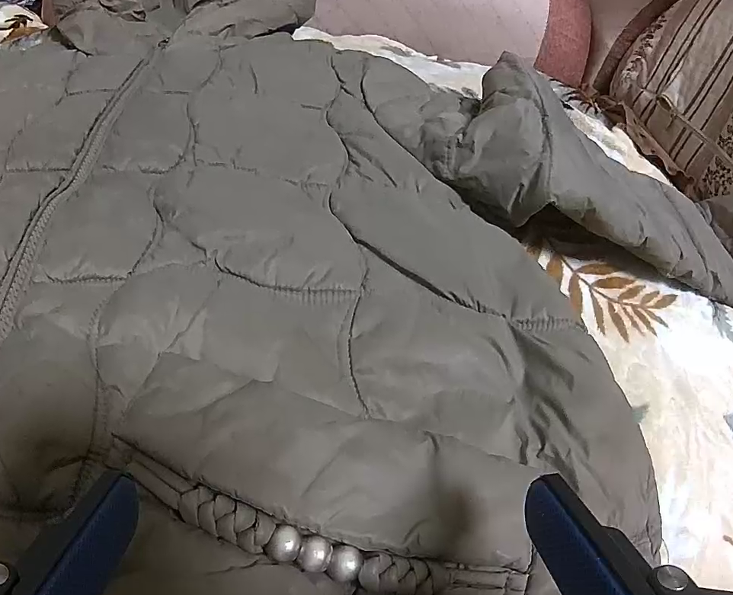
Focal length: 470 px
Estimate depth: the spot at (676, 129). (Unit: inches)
Maybe 19.3 in.

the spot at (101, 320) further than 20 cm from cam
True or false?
false

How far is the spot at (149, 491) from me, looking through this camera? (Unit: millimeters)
Looks like 122 mm.

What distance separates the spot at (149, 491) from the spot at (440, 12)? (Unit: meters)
I'd say 0.630 m.

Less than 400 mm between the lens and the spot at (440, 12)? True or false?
false

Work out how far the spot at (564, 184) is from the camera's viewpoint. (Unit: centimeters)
Approximately 25.0 cm.

